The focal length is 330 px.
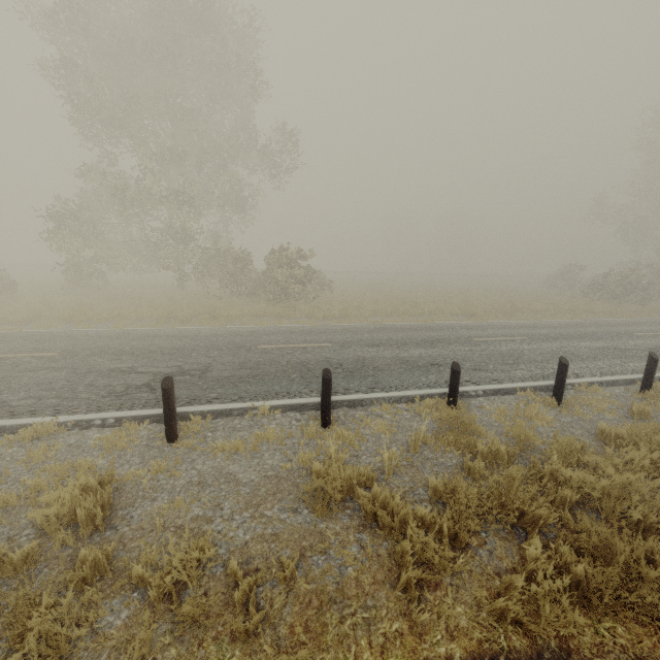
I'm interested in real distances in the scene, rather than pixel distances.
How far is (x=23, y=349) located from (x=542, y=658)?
39.9ft

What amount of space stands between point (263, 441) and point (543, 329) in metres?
13.2

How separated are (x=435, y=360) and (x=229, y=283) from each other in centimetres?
1517

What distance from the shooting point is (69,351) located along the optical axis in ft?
29.3

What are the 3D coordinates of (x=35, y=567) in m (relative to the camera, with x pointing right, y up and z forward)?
(-2.84, -2.30, 3.19)

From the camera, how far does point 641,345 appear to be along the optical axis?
11453 mm

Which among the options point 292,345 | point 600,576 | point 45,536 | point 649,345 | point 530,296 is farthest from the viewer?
point 530,296

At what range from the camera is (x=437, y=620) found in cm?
298

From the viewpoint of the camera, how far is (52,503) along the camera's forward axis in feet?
11.9

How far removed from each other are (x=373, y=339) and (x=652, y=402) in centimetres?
696

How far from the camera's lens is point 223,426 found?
584cm

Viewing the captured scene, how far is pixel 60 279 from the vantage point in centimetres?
2675

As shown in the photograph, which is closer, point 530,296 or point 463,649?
point 463,649

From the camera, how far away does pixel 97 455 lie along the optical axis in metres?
4.95

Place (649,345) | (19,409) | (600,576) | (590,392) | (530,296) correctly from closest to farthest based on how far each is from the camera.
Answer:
(600,576), (19,409), (590,392), (649,345), (530,296)

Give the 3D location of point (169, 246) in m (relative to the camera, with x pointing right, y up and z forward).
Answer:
(-9.57, 4.96, 19.70)

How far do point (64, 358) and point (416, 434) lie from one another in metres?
8.70

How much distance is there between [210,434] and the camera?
5.58 meters

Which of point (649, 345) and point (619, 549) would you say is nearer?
point (619, 549)

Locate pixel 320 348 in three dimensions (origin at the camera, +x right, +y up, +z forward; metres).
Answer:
(-0.30, -0.54, 9.96)

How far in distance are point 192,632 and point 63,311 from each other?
16127mm

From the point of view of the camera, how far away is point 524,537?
377 centimetres

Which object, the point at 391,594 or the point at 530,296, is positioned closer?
the point at 391,594
